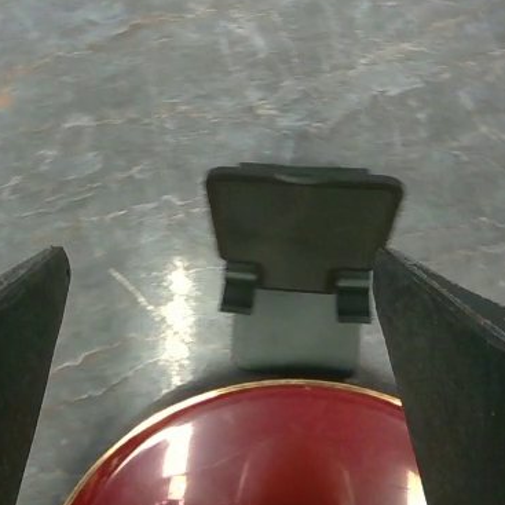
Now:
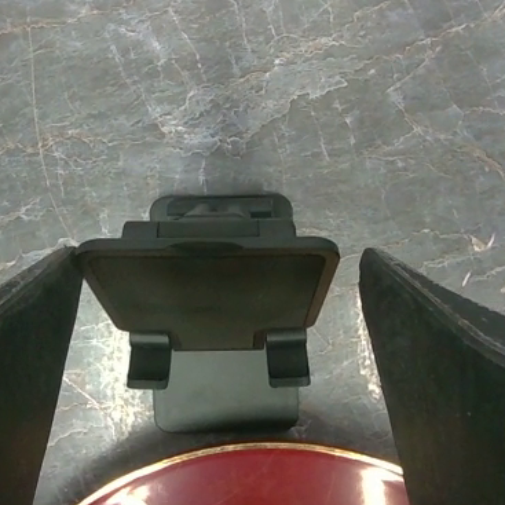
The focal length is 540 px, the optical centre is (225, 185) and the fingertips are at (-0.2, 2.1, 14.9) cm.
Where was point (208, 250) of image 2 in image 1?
[302, 181]
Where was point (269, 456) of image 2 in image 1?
[324, 398]
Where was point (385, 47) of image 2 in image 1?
[460, 55]
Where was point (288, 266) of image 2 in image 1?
[363, 201]
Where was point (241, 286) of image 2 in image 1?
[323, 218]
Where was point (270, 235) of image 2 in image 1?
[350, 175]
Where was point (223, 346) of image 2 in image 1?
[300, 286]
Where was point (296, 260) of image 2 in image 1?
[370, 195]
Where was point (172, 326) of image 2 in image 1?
[262, 257]
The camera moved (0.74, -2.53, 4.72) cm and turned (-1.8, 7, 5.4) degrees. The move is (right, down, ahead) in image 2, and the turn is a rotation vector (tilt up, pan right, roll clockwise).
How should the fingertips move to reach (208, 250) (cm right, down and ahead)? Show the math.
Match in image 1: (302, 181)
Lens distortion: small
Corrected for the turn = (302, 181) rotated by (1.8, -7, -5.4) degrees = (234, 160)
Parallax in y = 160 − 250 = -90 px
Pixels from centre = 160 − 185 = -25 px
Depth = (focal length × move down − pixels from centre × move ahead) / parallax = (540 × (-2.53) − (-25) × 4.72) / (-90) = (-1366.2 − (-118)) / (-90) = -1248.2 / (-90) = 13.9 cm
Right of the camera = (x − centre x) × depth / focal length = (208 − 225) × 13.9 / 540 = -0.4 cm
Down from the camera = (y − centre y) × depth / focal length = (250 − 185) × 13.9 / 540 = 1.7 cm
From the fingertips = (right, down, depth) − fingertips = (-0.4, 1.7, 13.9) − (-0.2, 2.1, 14.9) = (-0.2, -0.4, -1.0) cm
Between the fingers? maybe
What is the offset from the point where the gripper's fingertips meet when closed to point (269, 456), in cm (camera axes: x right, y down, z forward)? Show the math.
Match in image 1: (324, 398)
Lens distortion: small
Corrected for the turn = (324, 398) rotated by (1.8, -7, -5.4) degrees = (274, 368)
Parallax in y = 368 − 456 = -88 px
Pixels from centre = 368 − 185 = 183 px
Depth = (focal length × move down − pixels from centre × move ahead) / parallax = (540 × (-2.53) − 183 × 4.72) / (-88) = (-1366.2 − 863.76) / (-88) = -2229.96 / (-88) = 25.3 cm
Right of the camera = (x − centre x) × depth / focal length = (269 − 225) × 25.3 / 540 = 2.1 cm
Down from the camera = (y − centre y) × depth / focal length = (456 − 185) × 25.3 / 540 = 12.7 cm
From the fingertips = (right, down, depth) − fingertips = (2.1, 12.7, 25.3) − (-0.2, 2.1, 14.9) = (2.3, 10.6, 10.4) cm
Between the fingers? no
